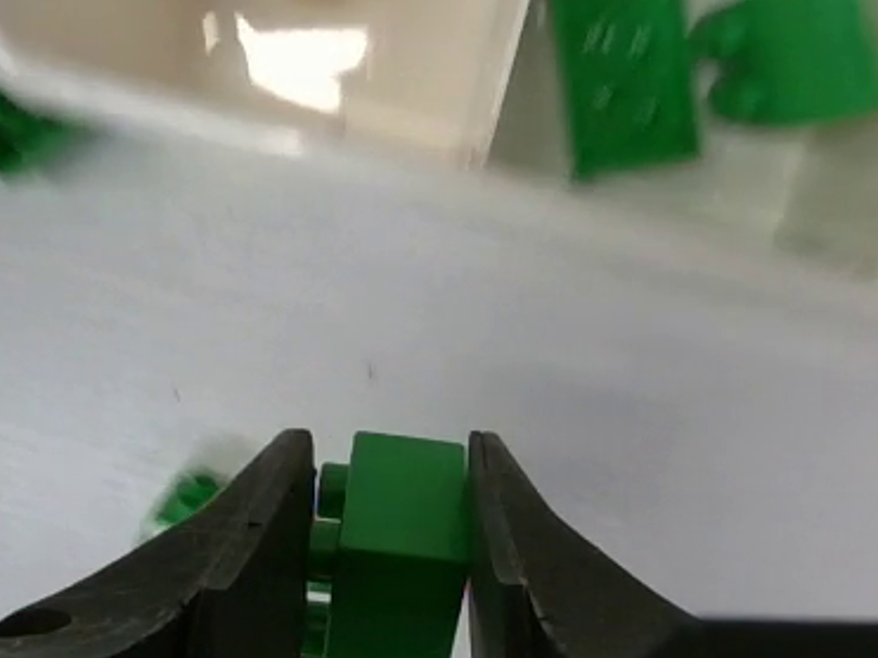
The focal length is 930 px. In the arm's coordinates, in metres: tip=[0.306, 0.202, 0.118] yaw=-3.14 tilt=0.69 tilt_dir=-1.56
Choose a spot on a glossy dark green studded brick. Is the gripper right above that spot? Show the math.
Glossy dark green studded brick: at (401, 602)
Going straight down, the gripper lands at: (389, 453)
Gap right in the picture ≈ 0.002 m
Gap up in the picture ≈ -0.016 m
Picture right, in the arm's axes = (cos(yaw), sin(yaw)) = (cos(-3.14), sin(-3.14)) = (-1.000, -0.002)
Picture up, in the arm's axes = (-sin(yaw), cos(yaw)) = (0.002, -1.000)
Move = gap right × picture right + gap up × picture up = 0.002 × (-1.000, -0.002) + (-0.016) × (0.002, -1.000) = (-0.002, 0.016) m
Goal = tip + move = (0.306, 0.202) + (-0.002, 0.016) = (0.304, 0.218) m
Distance to move = √((-0.002)² + 0.016²) = 0.016 m
Lined up (within 0.02 m)? 0.016 < 0.02, so yes
